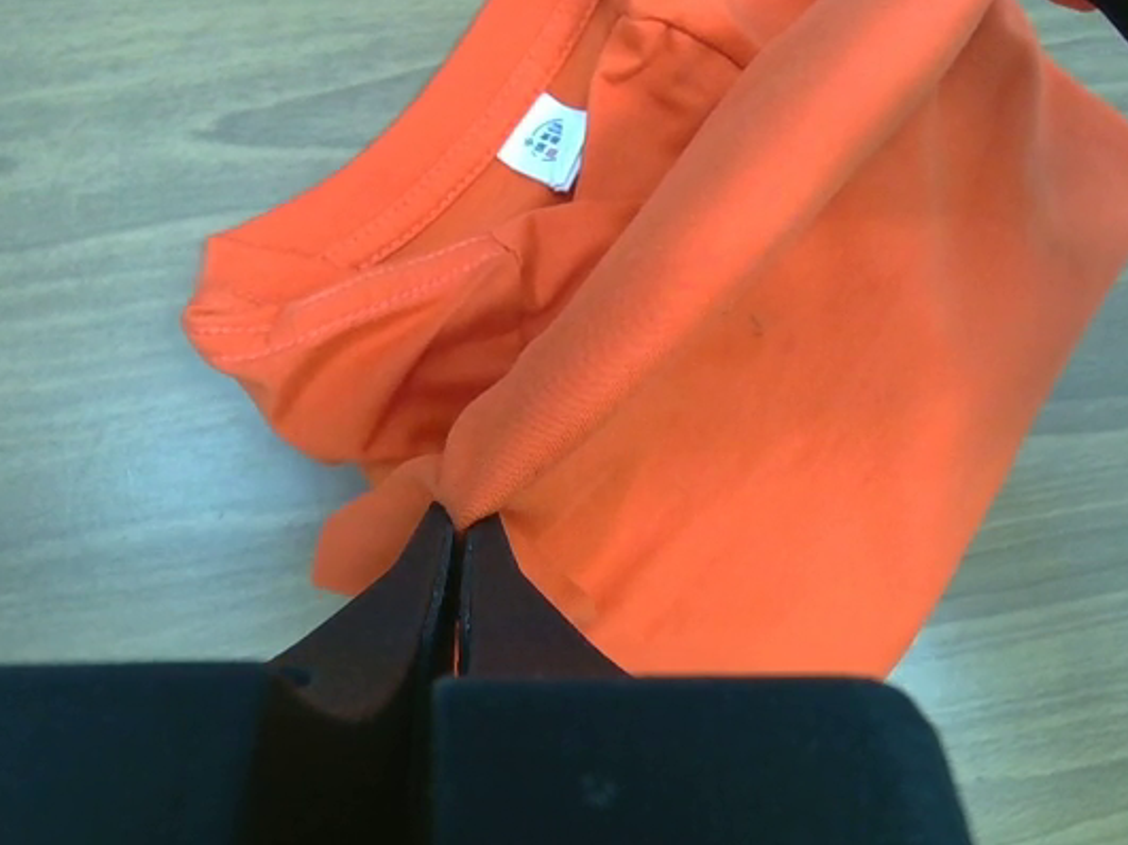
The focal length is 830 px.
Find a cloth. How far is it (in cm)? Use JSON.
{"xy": [740, 374], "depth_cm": 23.9}
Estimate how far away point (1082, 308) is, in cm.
25.9
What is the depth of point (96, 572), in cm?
22.6
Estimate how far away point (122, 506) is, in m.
0.228
